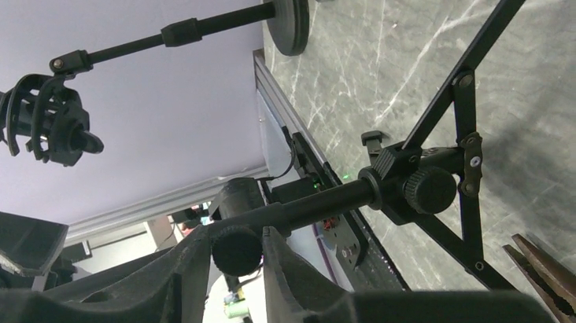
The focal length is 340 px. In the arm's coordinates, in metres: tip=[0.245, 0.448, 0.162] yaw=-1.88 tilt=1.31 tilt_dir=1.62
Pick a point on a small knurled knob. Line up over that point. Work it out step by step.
Small knurled knob: at (430, 189)
Spot straight below the gripper: (244, 227)
Gap right in the picture ≈ 0.005 m
Gap up in the picture ≈ -0.003 m
Picture right, in the arm's axes = (cos(yaw), sin(yaw)) = (cos(-1.88), sin(-1.88)) = (-0.304, -0.953)
Picture up, in the arm's axes = (-sin(yaw), cos(yaw)) = (0.953, -0.304)
Move = gap right · picture right + gap up · picture up = 0.005 · (-0.304, -0.953) + (-0.003) · (0.953, -0.304) = (-0.004, -0.004) m
Target = tip + move = (0.245, 0.448) + (-0.004, -0.004) = (0.241, 0.444) m
Length of the move = √((-0.004)² + (-0.004)²) = 0.006 m
Lined up to begin with (within 0.02 m)? 0.006 < 0.02, so yes
